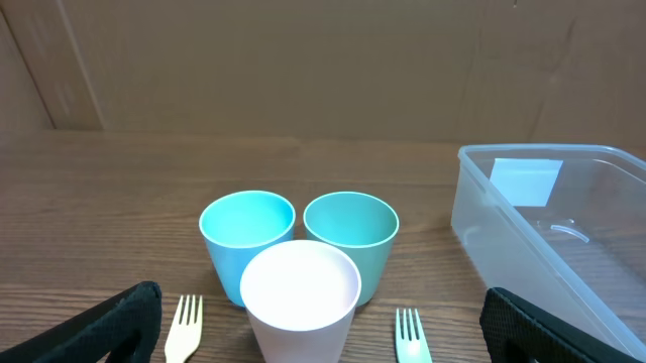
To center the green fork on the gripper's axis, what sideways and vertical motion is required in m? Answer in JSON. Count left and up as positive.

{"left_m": -0.069, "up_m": -0.157}

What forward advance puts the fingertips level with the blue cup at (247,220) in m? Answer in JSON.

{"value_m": 0.185}

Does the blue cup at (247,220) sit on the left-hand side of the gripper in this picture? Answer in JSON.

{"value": true}

